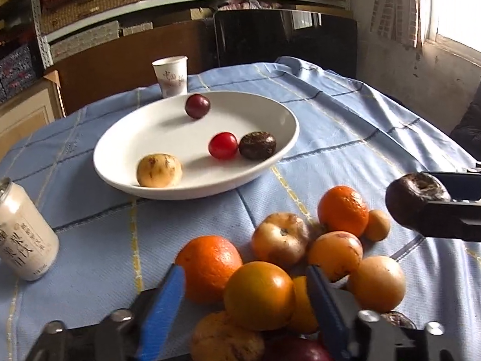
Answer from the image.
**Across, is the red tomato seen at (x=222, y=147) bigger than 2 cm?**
yes

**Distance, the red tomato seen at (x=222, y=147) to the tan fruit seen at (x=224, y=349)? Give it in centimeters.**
roughly 20.0 cm

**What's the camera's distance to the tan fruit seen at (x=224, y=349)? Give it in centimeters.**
roughly 11.2 cm

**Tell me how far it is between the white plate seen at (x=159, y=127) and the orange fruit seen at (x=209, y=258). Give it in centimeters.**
roughly 27.3 cm

